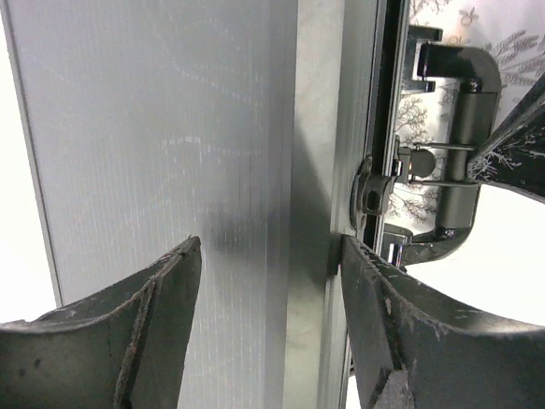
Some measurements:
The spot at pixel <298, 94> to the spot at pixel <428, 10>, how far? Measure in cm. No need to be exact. Approximately 16 cm
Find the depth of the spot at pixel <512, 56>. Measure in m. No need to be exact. Approximately 0.22 m
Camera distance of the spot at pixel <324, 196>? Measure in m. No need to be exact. Approximately 0.13 m
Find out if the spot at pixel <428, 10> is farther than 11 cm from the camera Yes
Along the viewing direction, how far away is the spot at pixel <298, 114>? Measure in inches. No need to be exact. Approximately 5 in
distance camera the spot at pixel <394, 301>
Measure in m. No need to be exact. Approximately 0.08 m
